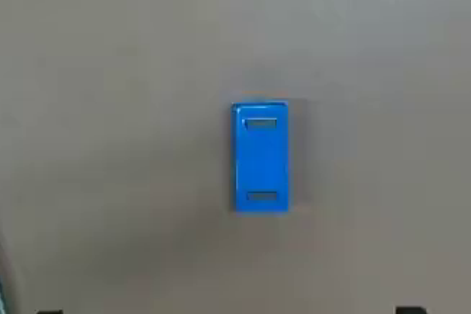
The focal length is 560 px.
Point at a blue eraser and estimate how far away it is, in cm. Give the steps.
Pixel: (259, 121)
Edge pixels: (260, 103), (262, 212)
Size in pixels = sqrt((262 - 260)**2 + (212 - 103)**2) = 109 px
Real size ~ 10.8 cm
Distance = focal length * real size / size in pixels = 560 * 10.8 / 109 = 55.5 cm
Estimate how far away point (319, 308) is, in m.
0.59
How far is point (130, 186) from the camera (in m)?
0.58
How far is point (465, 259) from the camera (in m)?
0.58
